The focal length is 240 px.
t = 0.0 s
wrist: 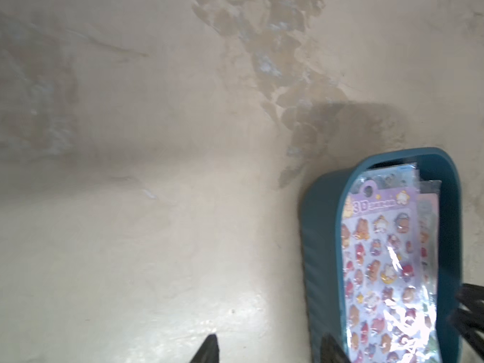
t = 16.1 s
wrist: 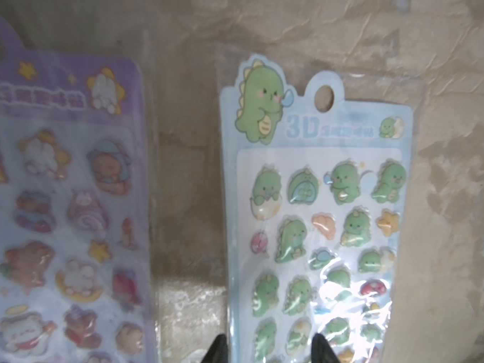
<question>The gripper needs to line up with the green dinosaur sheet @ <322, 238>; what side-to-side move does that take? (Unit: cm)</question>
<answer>right: 2.5</answer>
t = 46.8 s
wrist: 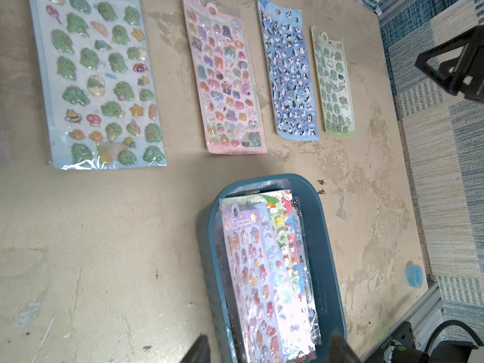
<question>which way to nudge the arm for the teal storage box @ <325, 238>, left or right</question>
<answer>right</answer>
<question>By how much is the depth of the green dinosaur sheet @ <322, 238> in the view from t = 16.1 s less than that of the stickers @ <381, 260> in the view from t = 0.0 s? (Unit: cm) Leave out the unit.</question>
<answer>10.9</answer>
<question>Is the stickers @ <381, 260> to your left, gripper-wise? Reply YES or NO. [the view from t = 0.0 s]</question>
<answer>NO</answer>
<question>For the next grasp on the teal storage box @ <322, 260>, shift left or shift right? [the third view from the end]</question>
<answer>right</answer>
